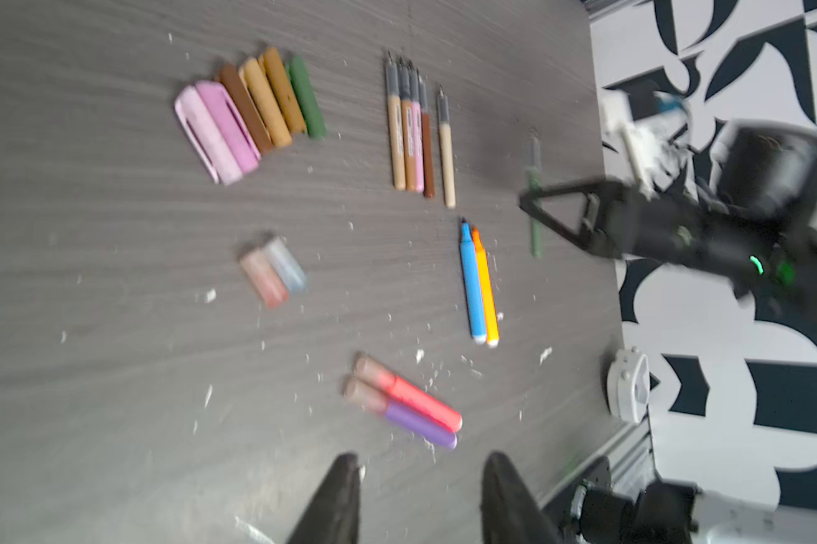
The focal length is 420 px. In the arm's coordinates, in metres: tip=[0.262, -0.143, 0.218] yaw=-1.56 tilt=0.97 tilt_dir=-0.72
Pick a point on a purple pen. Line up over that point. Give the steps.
Purple pen: pixel (363, 395)
Spot straight below the gripper: (159, 393)
Gap right in the image ≈ 0.139 m
Gap up in the image ≈ -0.013 m
Image right, in the arm's axes = (cos(yaw), sin(yaw)) = (cos(-1.56), sin(-1.56)) = (0.011, -1.000)
Image up, in the arm's axes = (-sin(yaw), cos(yaw)) = (1.000, 0.011)
Move = gap right × image right + gap up × image up = 0.139 × (0.011, -1.000) + (-0.013) × (1.000, 0.011) = (-0.011, -0.139) m
Target = tip + move = (0.262, -0.143) + (-0.011, -0.139) = (0.251, -0.282) m
Length of the move = √((-0.011)² + (-0.139)²) = 0.139 m
Lined up before the move (within 0.02 m)? 0.139 ≥ 0.02, so no
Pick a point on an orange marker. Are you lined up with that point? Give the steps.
Orange marker: pixel (484, 273)
Spot straight below the gripper: (159, 393)
Gap right in the image ≈ 0.295 m
Gap up in the image ≈ 0.090 m
Image right, in the arm's axes = (cos(yaw), sin(yaw)) = (cos(-1.56), sin(-1.56)) = (0.011, -1.000)
Image up, in the arm's axes = (-sin(yaw), cos(yaw)) = (1.000, 0.011)
Move = gap right × image right + gap up × image up = 0.295 × (0.011, -1.000) + 0.090 × (1.000, 0.011) = (0.093, -0.294) m
Target = tip + move = (0.262, -0.143) + (0.093, -0.294) = (0.355, -0.437) m
Length of the move = √(0.093² + (-0.294)²) = 0.308 m
Lined up (within 0.02 m)? 0.308 ≥ 0.02, so no
